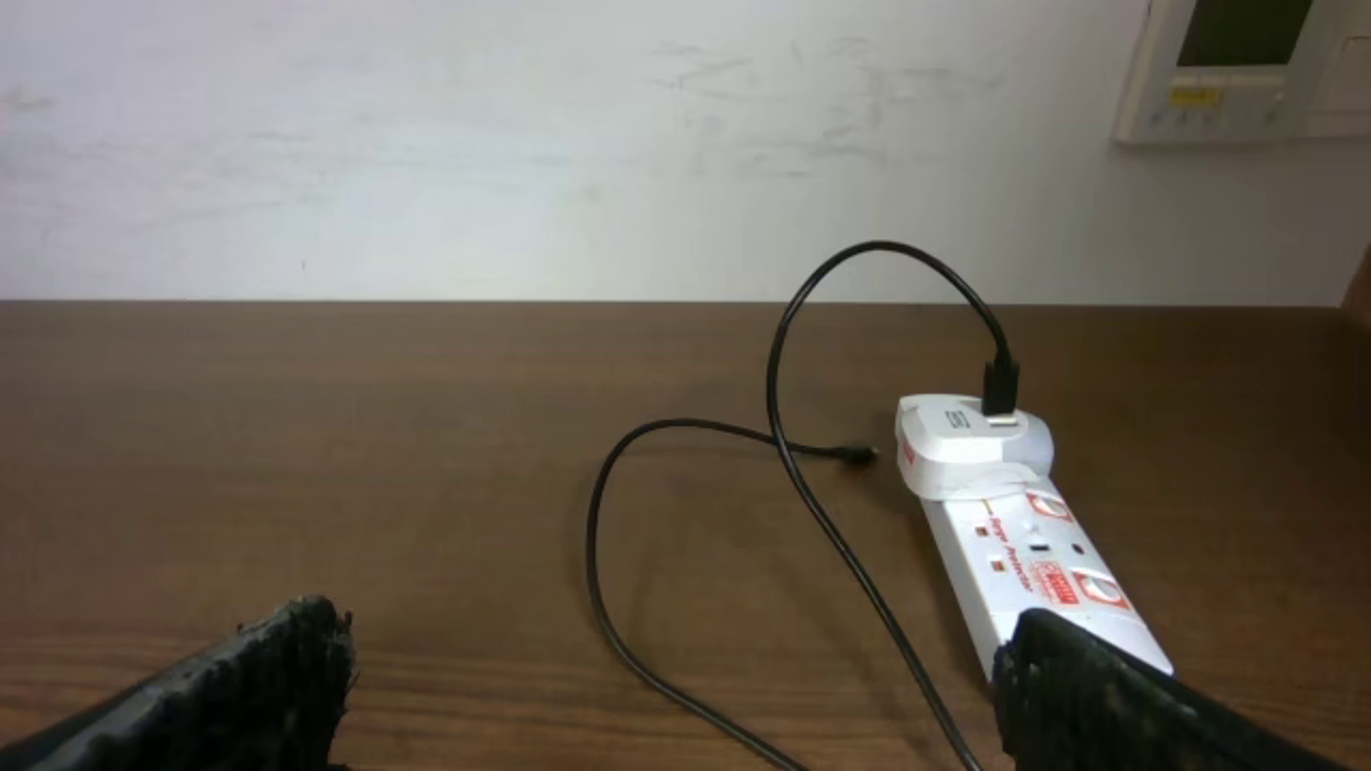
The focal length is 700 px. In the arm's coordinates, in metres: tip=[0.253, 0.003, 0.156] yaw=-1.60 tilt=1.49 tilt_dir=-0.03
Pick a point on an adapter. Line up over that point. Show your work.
Adapter: pixel (975, 435)
Where the gripper would land: below the picture
Offset right in the picture ~ 0.139 m
Offset up in the picture ~ 0.214 m
Picture right, in the arm's axes = (cos(yaw), sin(yaw)) = (cos(-1.60), sin(-1.60)) = (-0.029, -1.000)
Picture up, in the arm's axes = (-sin(yaw), cos(yaw)) = (1.000, -0.029)
Move = offset right * picture right + offset up * picture up = 0.139 * (-0.029, -1.000) + 0.214 * (1.000, -0.029) = (0.210, -0.145) m
New position = tip + move = (0.253, 0.003) + (0.210, -0.145) = (0.463, -0.142) m
Length of the move = sqrt(0.210**2 + (-0.145)**2) = 0.255 m
Lined up already (within 0.02 m)? 0.255 >= 0.02, so no
